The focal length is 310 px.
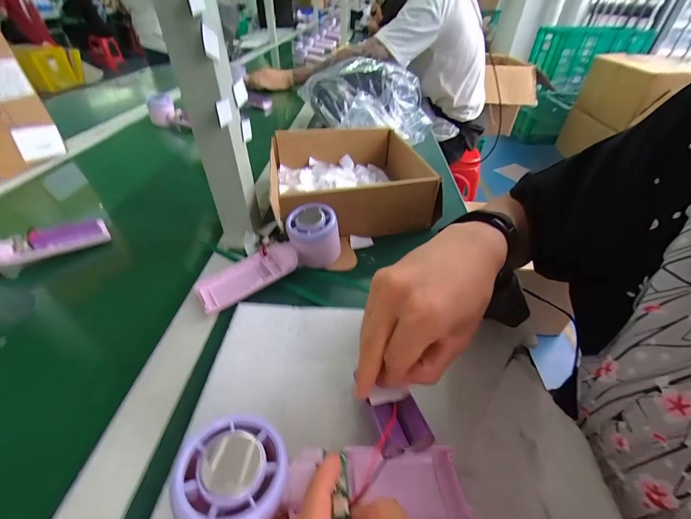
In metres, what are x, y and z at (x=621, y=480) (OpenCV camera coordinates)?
(0.181, 0.145, 0.200)

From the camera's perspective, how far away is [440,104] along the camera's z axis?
115.2cm

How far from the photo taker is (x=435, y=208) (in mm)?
406

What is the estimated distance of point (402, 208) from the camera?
39.0 centimetres

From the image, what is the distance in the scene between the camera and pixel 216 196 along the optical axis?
374mm

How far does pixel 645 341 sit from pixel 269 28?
2.231 meters

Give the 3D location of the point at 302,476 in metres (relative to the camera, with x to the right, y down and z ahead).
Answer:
(-0.025, 0.125, 0.177)

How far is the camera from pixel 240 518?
0.141 m

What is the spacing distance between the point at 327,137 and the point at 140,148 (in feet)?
1.665

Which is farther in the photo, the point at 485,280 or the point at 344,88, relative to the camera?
the point at 344,88

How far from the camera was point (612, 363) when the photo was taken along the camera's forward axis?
0.691 ft

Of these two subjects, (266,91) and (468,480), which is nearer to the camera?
(468,480)

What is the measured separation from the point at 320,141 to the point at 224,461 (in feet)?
1.538

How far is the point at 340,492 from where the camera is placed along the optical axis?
0.172m

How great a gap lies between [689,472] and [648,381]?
5.1cm

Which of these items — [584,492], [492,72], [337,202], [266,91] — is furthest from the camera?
[492,72]

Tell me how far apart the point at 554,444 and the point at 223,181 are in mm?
393

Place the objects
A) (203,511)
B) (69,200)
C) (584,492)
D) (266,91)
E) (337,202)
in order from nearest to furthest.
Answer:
(203,511) → (584,492) → (337,202) → (69,200) → (266,91)

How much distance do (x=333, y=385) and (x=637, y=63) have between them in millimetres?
2872

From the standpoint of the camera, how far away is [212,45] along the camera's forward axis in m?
0.270

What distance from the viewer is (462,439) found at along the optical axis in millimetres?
218

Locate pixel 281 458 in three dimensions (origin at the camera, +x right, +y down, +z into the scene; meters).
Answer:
(-0.035, 0.108, 0.166)

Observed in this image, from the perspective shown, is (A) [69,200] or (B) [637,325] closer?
(B) [637,325]
